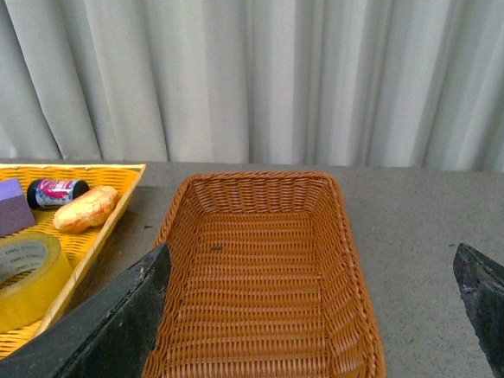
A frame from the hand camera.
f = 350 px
A person stands in front of the camera, facing it. Which of their hands, left or right, is nearer to the tape at (26,300)?
Options: left | right
=> right
If the gripper moves left in the camera's view, relative to the tape at (26,300) is it heading away from it or toward it?
Options: away from it | toward it
=> toward it
